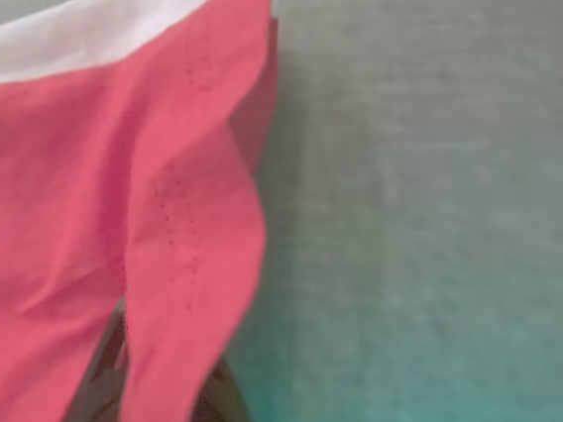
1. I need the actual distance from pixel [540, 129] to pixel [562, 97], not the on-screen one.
0.009m
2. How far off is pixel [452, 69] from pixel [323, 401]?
0.079m
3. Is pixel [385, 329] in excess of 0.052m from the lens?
Yes
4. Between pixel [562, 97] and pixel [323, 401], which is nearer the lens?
Pixel [323, 401]
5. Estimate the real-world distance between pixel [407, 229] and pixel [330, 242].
0.014m
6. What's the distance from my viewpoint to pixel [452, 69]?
0.124m
